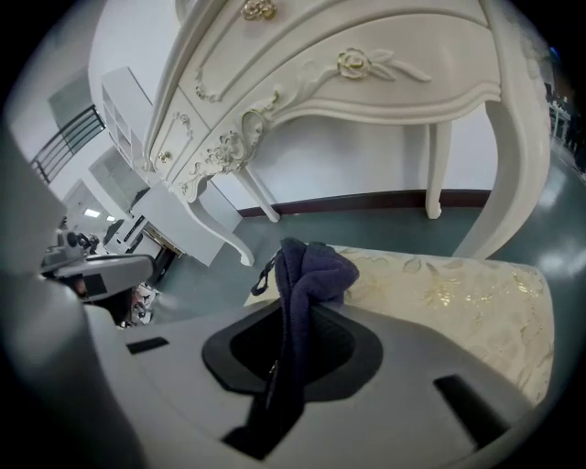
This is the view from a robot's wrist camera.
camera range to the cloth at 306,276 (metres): 0.10
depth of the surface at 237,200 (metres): 1.17
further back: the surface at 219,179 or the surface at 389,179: surface at 219,179
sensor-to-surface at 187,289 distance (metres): 1.05
